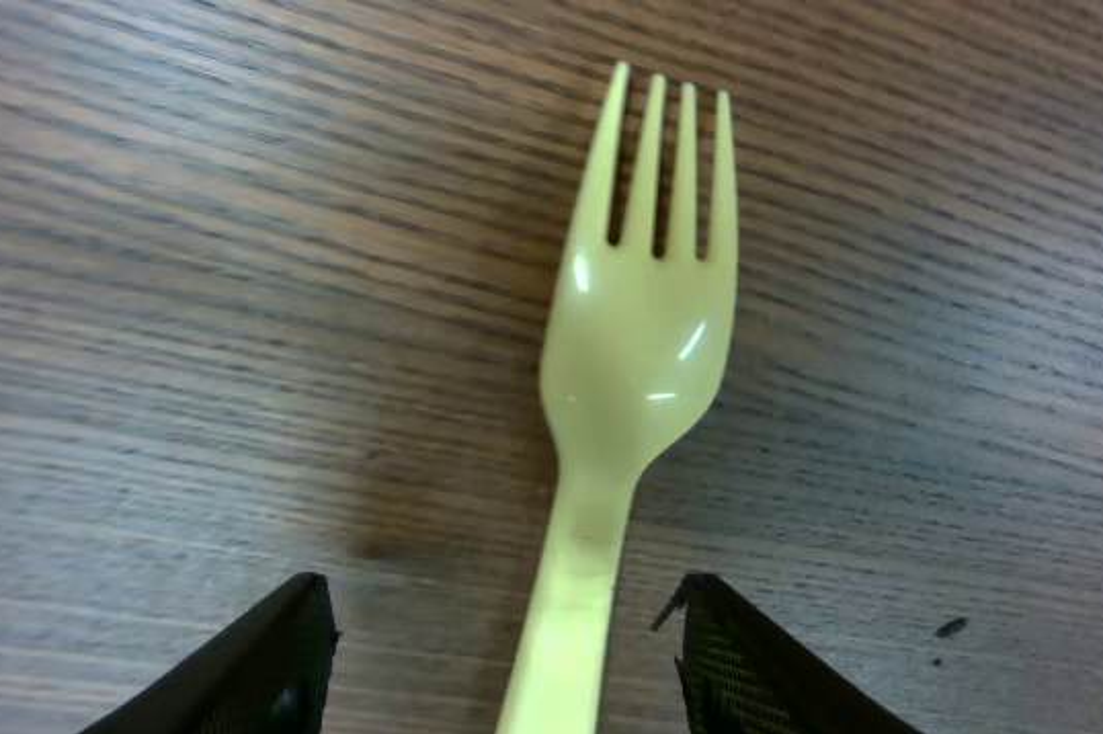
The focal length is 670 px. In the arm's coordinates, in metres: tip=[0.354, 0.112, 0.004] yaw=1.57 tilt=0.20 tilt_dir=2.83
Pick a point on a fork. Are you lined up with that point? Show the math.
Fork: at (640, 324)
Spot straight below the gripper: (500, 545)
Offset right in the image ~ 0.018 m
Offset up in the image ~ 0.040 m
Image right, in the arm's axes = (cos(yaw), sin(yaw)) = (cos(1.57), sin(1.57)) = (0.001, 1.000)
Image up, in the arm's axes = (-sin(yaw), cos(yaw)) = (-1.000, 0.001)
Move = offset right * image right + offset up * image up = 0.018 * (0.001, 1.000) + 0.040 * (-1.000, 0.001) = (-0.040, 0.018) m
New position = tip + move = (0.354, 0.112) + (-0.040, 0.018) = (0.314, 0.130) m
Distance to move = sqrt((-0.040)**2 + 0.018**2) = 0.044 m
Lined up (within 0.02 m)? 0.044 >= 0.02, so no
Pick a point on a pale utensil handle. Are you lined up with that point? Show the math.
Pale utensil handle: at (554, 694)
Spot straight below the gripper: (500, 545)
Offset right in the image ~ 0.010 m
Offset up in the image ~ -0.028 m
Image right, in the arm's axes = (cos(yaw), sin(yaw)) = (cos(1.57), sin(1.57)) = (0.001, 1.000)
Image up, in the arm's axes = (-sin(yaw), cos(yaw)) = (-1.000, 0.001)
Move = offset right * image right + offset up * image up = 0.010 * (0.001, 1.000) + (-0.028) * (-1.000, 0.001) = (0.028, 0.010) m
New position = tip + move = (0.354, 0.112) + (0.028, 0.010) = (0.382, 0.122) m
Distance to move = sqrt(0.028**2 + 0.010**2) = 0.030 m
Lined up (within 0.02 m)? 0.030 >= 0.02, so no
